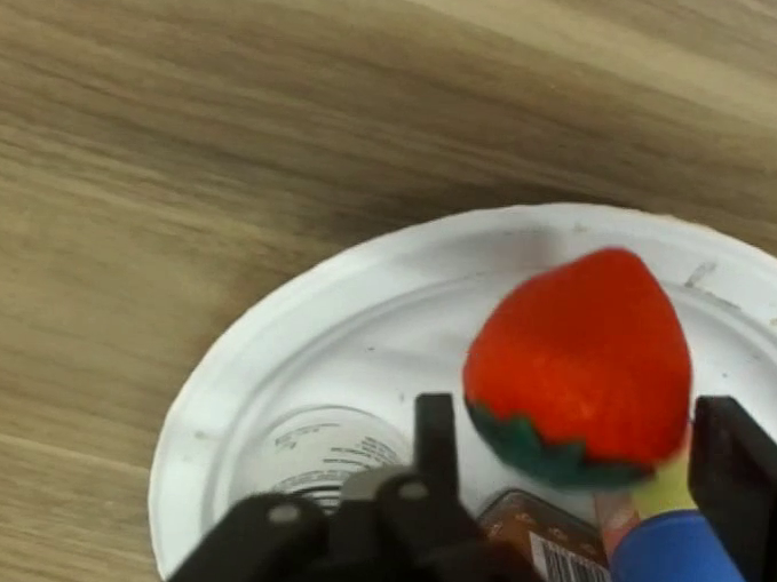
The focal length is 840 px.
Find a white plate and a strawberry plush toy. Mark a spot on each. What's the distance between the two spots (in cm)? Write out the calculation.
White plate: pixel (353, 341), depth ≈ 22.5 cm
Strawberry plush toy: pixel (576, 373), depth ≈ 14.8 cm
Gap across the image ≈ 4.6 cm
Depth gap = 22.5 − 14.8 = 7.7 cm
Distance = √(gap across the image² + depth gap²) = √(4.6² + 7.7²) = 9.0 cm
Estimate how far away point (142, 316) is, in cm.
22.9
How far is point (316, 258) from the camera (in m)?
0.221
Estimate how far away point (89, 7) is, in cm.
18.9
